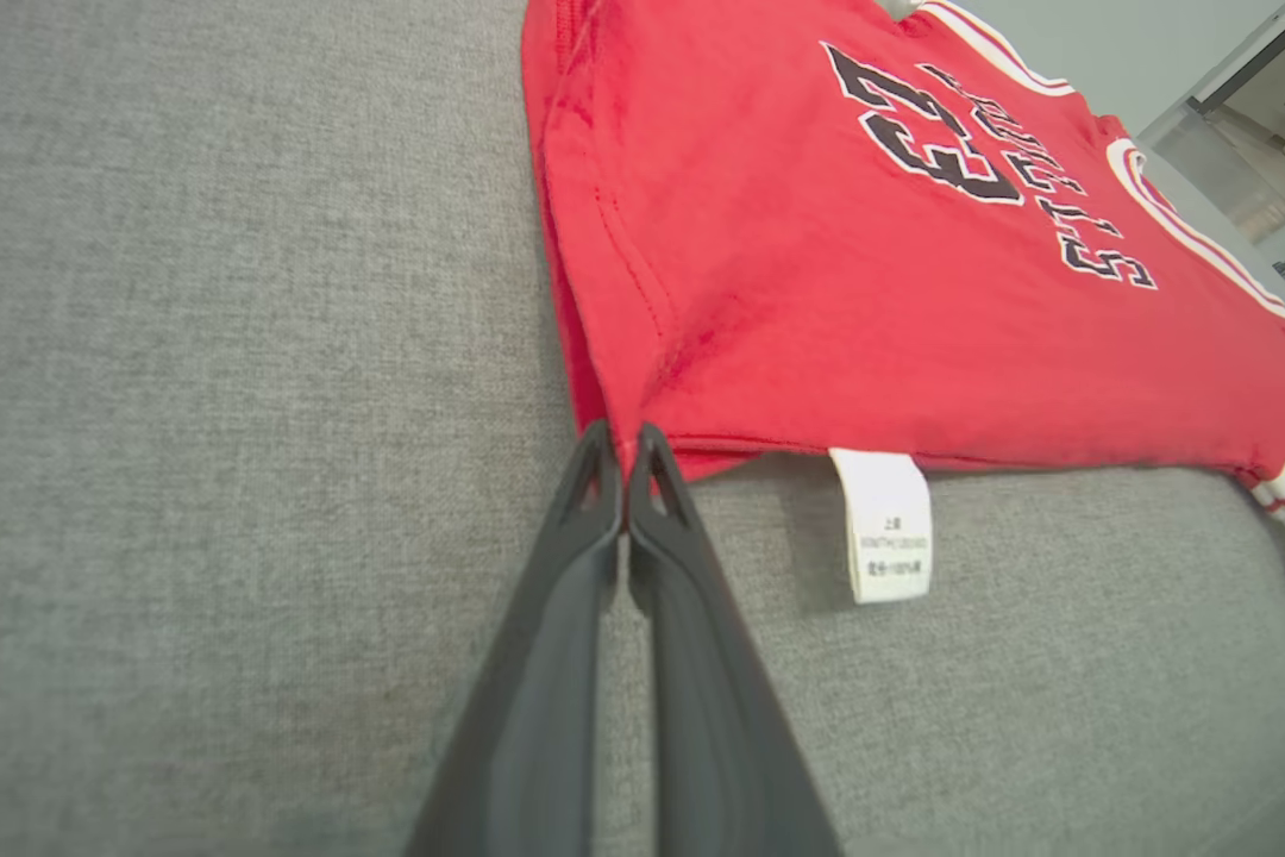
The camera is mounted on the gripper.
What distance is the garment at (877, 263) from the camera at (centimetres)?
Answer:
approximately 18.2 cm
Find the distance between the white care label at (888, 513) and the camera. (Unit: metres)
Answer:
approximately 0.119 m
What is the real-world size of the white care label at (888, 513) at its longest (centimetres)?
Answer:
approximately 3.1 cm
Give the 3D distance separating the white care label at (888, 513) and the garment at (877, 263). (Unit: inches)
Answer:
approximately 3.8 in
